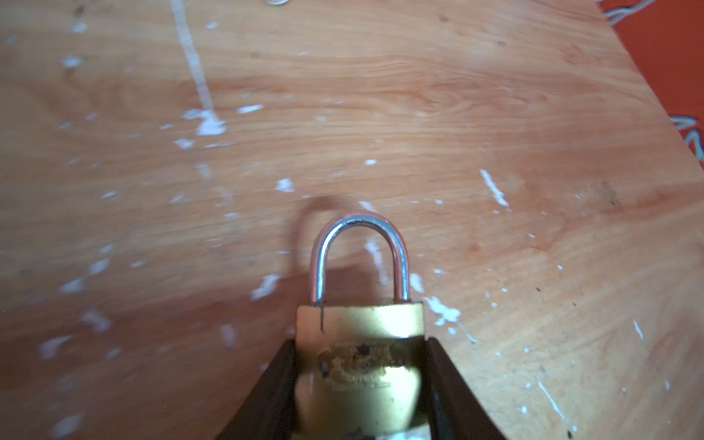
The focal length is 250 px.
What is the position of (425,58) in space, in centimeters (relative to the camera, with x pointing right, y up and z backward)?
(5.2, 11.1, -19.1)

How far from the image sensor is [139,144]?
10.5 centimetres

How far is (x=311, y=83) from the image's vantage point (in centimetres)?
14.6

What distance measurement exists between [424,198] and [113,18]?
0.587ft

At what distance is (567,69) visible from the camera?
274mm

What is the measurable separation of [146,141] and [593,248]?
0.287 meters

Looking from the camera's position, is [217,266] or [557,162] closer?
[217,266]

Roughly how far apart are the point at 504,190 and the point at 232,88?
18.1 cm

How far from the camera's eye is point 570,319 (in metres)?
0.156

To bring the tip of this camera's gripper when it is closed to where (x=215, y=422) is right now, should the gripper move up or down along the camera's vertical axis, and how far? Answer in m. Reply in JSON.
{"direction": "down", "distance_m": 0.018}

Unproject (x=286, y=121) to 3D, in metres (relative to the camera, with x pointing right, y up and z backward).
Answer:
(-0.038, 0.045, -0.133)

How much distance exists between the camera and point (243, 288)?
101mm

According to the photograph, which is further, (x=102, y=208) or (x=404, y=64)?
(x=404, y=64)

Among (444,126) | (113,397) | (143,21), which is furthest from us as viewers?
(444,126)

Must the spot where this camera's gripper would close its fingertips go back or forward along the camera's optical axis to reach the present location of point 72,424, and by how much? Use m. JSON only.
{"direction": "back", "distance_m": 0.019}

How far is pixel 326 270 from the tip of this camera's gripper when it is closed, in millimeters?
36

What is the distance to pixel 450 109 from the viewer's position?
18.3cm

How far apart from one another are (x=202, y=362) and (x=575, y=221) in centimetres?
24.9

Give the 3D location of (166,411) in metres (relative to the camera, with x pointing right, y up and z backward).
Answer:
(-0.064, -0.063, -0.082)

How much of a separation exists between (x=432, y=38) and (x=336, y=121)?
12.7 cm

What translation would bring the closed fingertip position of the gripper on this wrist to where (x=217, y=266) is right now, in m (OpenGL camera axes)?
(-0.056, 0.030, -0.007)

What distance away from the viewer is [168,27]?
0.416 feet

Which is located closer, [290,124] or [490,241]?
[290,124]

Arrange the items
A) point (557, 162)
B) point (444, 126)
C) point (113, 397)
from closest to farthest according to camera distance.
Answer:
point (113, 397) < point (444, 126) < point (557, 162)

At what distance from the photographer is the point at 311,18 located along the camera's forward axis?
164mm

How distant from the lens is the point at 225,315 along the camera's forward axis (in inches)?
3.79

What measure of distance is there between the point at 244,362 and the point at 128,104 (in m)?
0.115
